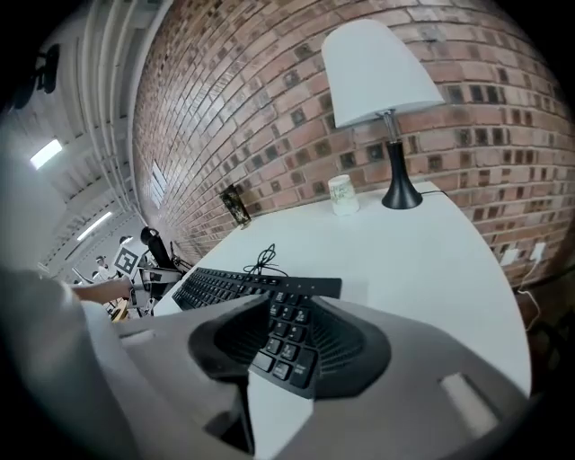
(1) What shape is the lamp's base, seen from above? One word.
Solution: Round
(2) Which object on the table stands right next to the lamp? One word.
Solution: Cup
(3) From the camera, how far is the spot at (396, 249)? Reply in plain English.
Solution: I'd say 17.7 centimetres.
(4) which is nearer, the spot at (367, 183) or the keyboard located at (225, 282)
Reply in plain English.
Solution: The keyboard located at (225, 282) is nearer.
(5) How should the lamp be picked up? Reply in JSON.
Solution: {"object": "lamp", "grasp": "black stem", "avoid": "white shade", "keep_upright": true, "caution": "mind the power cord"}
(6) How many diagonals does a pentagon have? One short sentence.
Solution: A pentagon has five diagonals.
